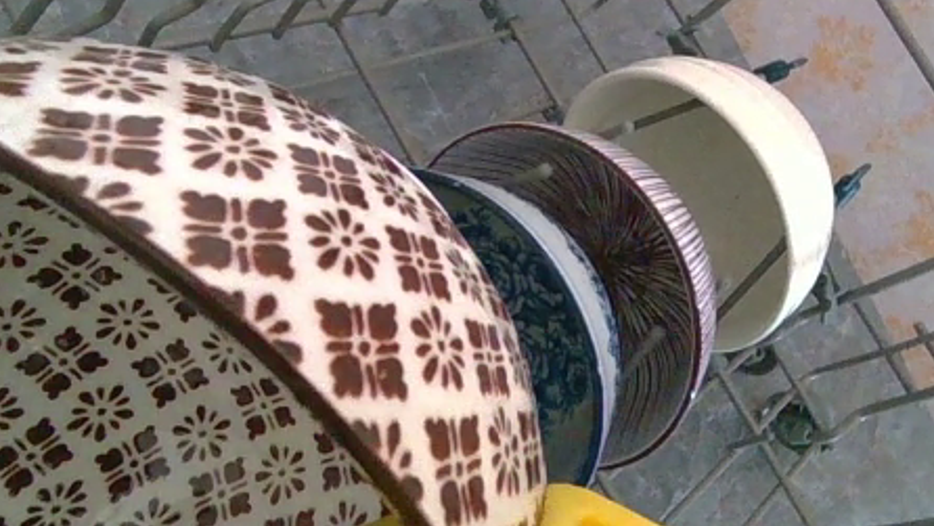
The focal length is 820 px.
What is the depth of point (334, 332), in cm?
6.1
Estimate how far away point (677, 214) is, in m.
0.227
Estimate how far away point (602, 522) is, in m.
0.083
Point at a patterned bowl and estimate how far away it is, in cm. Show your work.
Position in the image: (610, 202)
Opposite edges: (522, 123), (687, 408)
Size in pixels = √((687 − 522)² + (408 − 123)²) = 329 px
Real size ≈ 9.4 cm
Distance from the camera = focal length × real size ÷ size in pixels = 820 × 9.4 ÷ 329 = 23.4 cm
